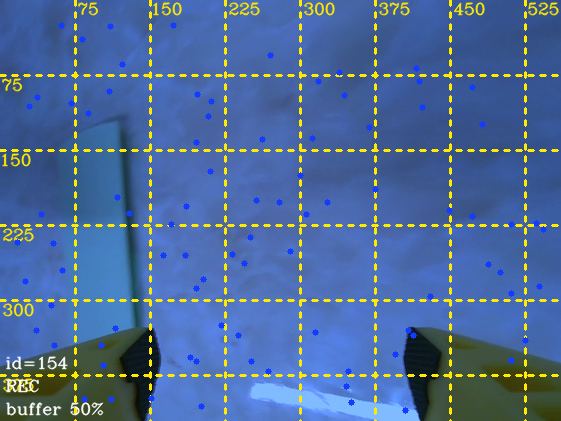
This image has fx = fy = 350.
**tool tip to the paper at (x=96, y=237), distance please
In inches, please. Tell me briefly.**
That's about 9.7 in.

